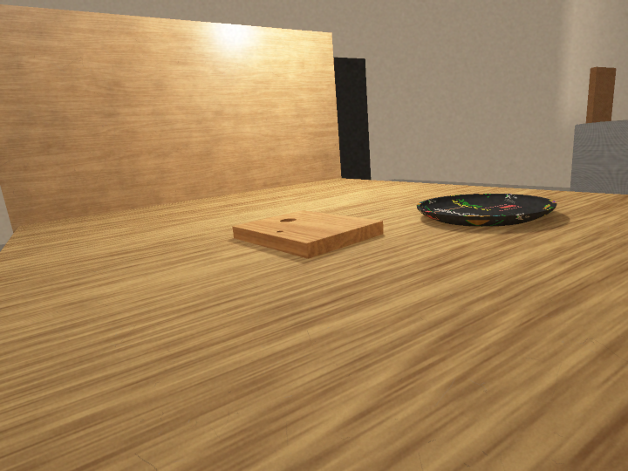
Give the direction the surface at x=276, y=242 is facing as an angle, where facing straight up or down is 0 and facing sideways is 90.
90 degrees
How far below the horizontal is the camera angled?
14 degrees
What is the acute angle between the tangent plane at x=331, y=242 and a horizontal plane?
90 degrees
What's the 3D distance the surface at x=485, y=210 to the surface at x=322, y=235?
27.0cm
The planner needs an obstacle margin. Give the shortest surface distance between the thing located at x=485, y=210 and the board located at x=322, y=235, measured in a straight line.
7.2cm
